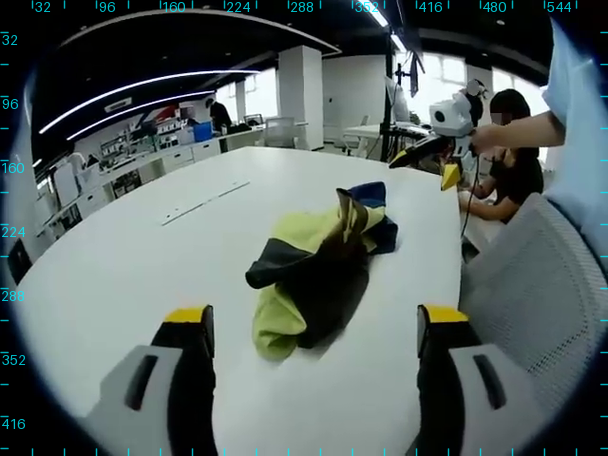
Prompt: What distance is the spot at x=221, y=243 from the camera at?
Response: 32.4 centimeters

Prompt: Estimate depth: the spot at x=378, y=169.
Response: 66.8 centimeters

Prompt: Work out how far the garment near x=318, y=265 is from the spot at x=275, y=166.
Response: 58.5 centimeters

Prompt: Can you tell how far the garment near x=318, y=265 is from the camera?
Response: 21.4 centimeters

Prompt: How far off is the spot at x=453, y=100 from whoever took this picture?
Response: 24.1 centimeters

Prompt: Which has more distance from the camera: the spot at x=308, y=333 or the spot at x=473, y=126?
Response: The spot at x=473, y=126

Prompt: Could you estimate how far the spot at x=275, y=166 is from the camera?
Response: 71.9 centimeters

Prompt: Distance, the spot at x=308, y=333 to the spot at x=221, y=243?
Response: 22.9 centimeters

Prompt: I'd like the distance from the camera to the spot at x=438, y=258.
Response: 27.3 centimeters

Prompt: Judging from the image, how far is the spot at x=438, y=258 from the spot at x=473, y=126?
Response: 25.6 centimeters

